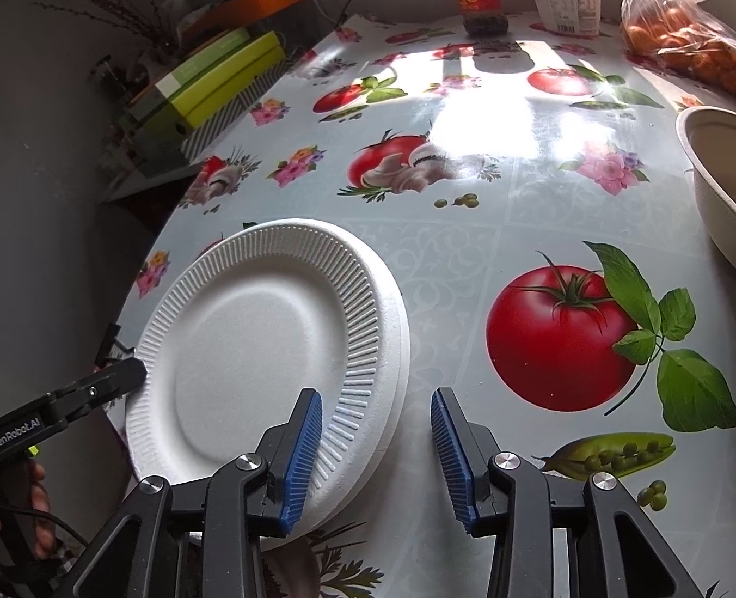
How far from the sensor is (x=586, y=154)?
0.166 m

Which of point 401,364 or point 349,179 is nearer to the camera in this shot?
point 401,364

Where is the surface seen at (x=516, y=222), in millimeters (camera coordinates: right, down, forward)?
(77, -40, 160)

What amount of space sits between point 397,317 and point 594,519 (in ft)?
0.325

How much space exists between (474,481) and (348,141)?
0.273 meters

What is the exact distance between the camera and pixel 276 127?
0.363m

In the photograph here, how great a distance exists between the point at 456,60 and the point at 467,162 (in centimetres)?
22.0

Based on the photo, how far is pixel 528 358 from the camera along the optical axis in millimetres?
123

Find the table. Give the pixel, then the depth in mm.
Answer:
(483,213), 171 mm

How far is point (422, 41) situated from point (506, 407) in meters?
0.522

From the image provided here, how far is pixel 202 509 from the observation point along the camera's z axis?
0.061 metres

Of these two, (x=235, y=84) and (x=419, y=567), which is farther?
(x=235, y=84)

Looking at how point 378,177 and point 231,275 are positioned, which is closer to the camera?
point 231,275

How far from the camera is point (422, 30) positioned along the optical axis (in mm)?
442

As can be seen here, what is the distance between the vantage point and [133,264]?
2.990ft

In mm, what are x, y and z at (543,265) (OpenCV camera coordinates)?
(82, -16, 141)

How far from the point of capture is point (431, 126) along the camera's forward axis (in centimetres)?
23.7

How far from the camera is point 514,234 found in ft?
0.514
